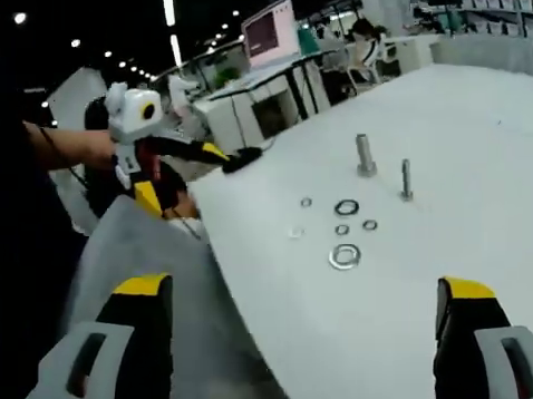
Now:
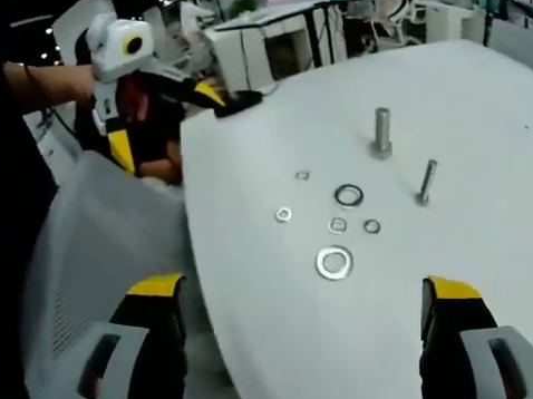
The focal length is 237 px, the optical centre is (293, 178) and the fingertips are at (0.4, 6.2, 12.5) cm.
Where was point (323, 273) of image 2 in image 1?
[336, 266]
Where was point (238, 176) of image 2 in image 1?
[250, 213]
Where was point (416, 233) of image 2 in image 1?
[409, 224]
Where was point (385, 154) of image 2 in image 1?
[371, 173]
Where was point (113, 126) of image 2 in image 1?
[136, 178]
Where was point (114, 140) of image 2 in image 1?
[140, 189]
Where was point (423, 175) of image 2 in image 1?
[401, 174]
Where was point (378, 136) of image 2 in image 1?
[363, 159]
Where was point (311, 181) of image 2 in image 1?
[314, 204]
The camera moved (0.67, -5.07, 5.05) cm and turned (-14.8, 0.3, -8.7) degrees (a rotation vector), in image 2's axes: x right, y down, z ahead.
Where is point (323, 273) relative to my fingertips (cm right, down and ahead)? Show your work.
In image 1: (336, 266)
Lens distortion: small
With the camera's turn undone = (336, 266) rotated by (14.8, -0.3, 8.7) degrees = (324, 206)
Parallax in y = 206 - 273 = -67 px
Pixels from centre = 206 - 178 = 28 px
Depth = (focal length * move down - pixels from centre * move ahead) / parallax = (237 * (-5.07) - 28 * 5.05) / (-67) = (-1201.59 - 141.4) / (-67) = -1342.99 / (-67) = 20.0 cm
Right of the camera ~ 2.7 cm
Down from the camera ~ 8.6 cm
From the fingertips = (right, down, depth) - fingertips = (2.7, 8.6, 20.0) - (0.4, 6.2, 12.5) = (2.3, 2.4, 7.5) cm
Is that point where the fingertips would close? no
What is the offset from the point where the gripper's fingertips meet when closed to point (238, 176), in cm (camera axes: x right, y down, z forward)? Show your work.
In image 1: (250, 213)
Lens distortion: small
With the camera's turn undone = (250, 213) rotated by (14.8, -0.3, 8.7) degrees = (249, 145)
Parallax in y = 145 - 176 = -31 px
Pixels from centre = 145 - 178 = -33 px
Depth = (focal length * move down - pixels from centre * move ahead) / parallax = (237 * (-5.07) - (-33) * 5.05) / (-31) = (-1201.59 - (-166.65)) / (-31) = -1034.94 / (-31) = 33.4 cm
Right of the camera ~ -7.9 cm
Down from the camera ~ -0.2 cm
From the fingertips = (right, down, depth) - fingertips = (-7.9, -0.2, 33.4) - (0.4, 6.2, 12.5) = (-8.3, -6.4, 20.9) cm
Is that point where the fingertips would close? no
